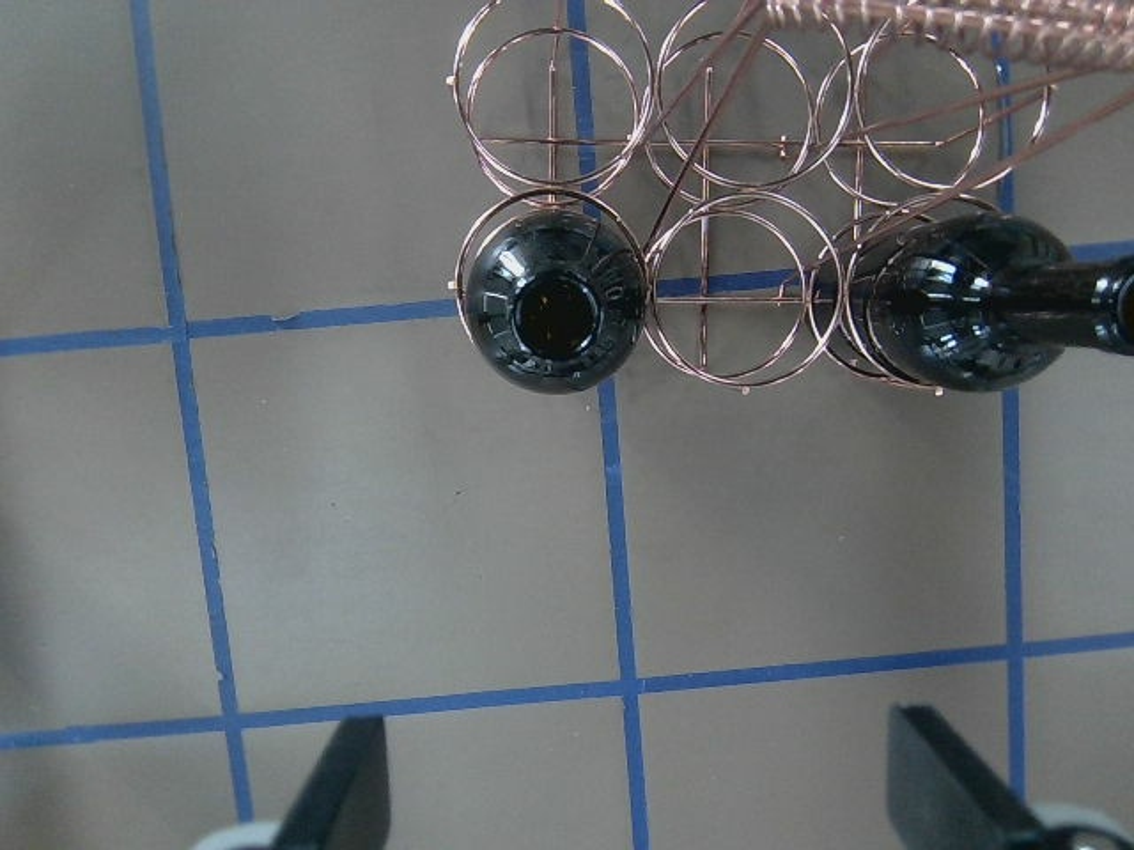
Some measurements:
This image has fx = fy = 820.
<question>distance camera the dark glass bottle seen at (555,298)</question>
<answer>22.4 cm</answer>
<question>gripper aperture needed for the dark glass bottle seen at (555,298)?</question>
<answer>7.3 cm</answer>
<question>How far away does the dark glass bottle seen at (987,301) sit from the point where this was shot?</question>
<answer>29.9 cm</answer>
